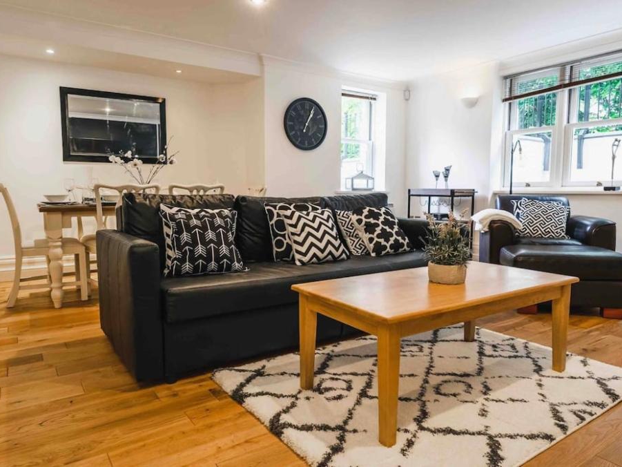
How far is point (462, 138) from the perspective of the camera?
538 centimetres

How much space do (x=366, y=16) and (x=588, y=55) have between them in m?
2.32

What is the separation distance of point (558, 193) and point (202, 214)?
12.6 ft

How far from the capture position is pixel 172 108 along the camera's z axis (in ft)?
16.8

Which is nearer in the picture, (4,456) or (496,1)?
(4,456)

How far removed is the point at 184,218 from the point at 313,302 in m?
0.98

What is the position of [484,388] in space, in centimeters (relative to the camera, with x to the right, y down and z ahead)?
(78, 69, 196)

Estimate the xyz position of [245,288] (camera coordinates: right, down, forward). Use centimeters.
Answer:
(-32, 27, 217)

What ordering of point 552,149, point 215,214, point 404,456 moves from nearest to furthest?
point 404,456
point 215,214
point 552,149

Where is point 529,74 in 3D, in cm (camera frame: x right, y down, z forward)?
(243, -176, 484)

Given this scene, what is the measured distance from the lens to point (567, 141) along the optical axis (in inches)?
179

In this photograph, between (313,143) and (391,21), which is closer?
(391,21)

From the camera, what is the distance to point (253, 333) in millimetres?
2225

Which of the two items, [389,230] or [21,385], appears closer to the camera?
[21,385]

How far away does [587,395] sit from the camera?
1888mm

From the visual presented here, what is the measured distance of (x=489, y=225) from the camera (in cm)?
362

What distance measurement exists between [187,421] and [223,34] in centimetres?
365

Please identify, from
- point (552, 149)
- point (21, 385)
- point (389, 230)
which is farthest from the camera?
point (552, 149)

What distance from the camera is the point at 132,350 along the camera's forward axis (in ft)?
6.44

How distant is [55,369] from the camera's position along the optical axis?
2216mm

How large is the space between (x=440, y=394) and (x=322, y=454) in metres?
0.68

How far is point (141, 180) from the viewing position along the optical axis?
4.44 meters

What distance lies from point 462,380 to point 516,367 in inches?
13.9
